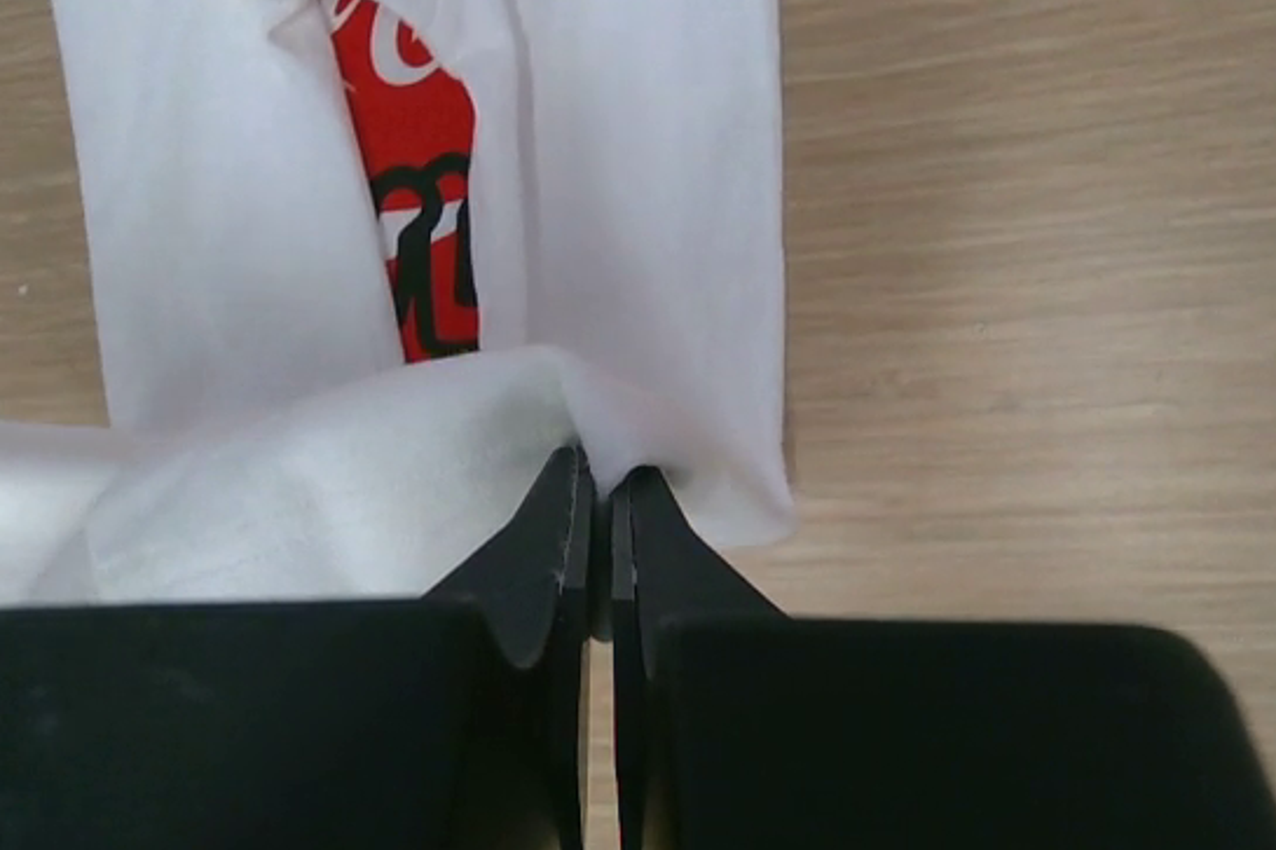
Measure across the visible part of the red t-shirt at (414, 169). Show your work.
True size: about 3.7 cm
Edge pixels: (367, 181), (470, 157)
Size in the image = sqrt((470 - 367)^2 + (181 - 157)^2) = 106 px
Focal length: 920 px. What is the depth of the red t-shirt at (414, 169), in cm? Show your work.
Depth = focal length * true size / size in the image = 920 * 3.7 / 106 = 32.1 cm
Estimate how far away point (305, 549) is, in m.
0.18
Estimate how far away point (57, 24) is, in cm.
32.3
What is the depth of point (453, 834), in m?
0.04
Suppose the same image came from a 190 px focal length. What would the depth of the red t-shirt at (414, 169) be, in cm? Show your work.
Depth = focal length * true size / size in the image = 190 * 3.7 / 106 = 6.6 cm
